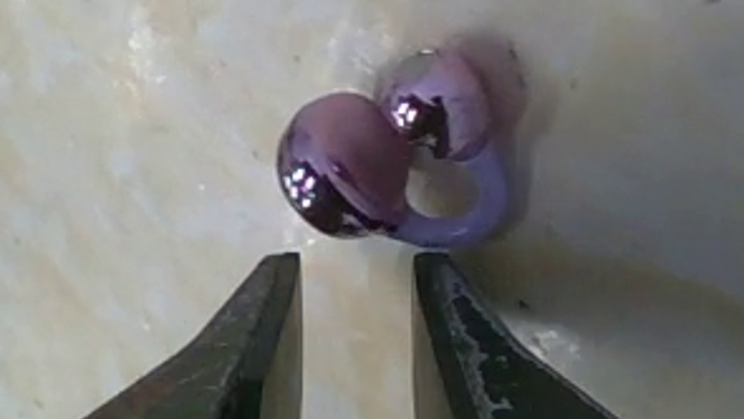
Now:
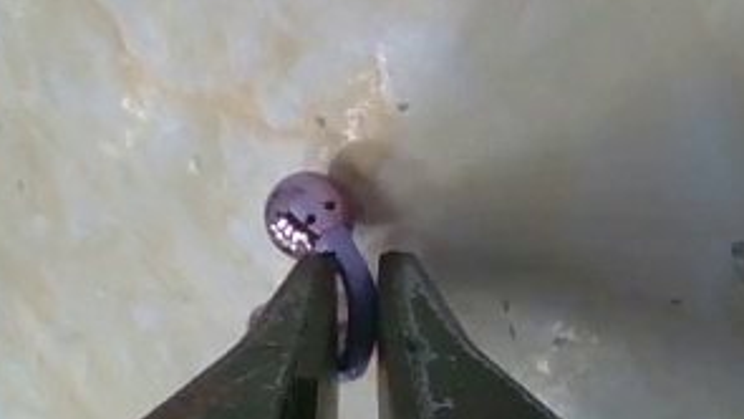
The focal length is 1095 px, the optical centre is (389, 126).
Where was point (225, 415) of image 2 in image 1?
on the gripper
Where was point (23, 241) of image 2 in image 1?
out of view
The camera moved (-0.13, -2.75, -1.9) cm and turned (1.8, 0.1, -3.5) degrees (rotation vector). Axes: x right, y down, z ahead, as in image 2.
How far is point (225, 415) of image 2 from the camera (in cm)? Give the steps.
Match in image 1: it moves with the camera, so can't triangulate
Estimated depth ≈ 9.0 cm
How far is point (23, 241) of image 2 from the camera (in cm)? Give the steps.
Match in image 1: out of view, so can't triangulate
Estimated depth ≈ 23.9 cm
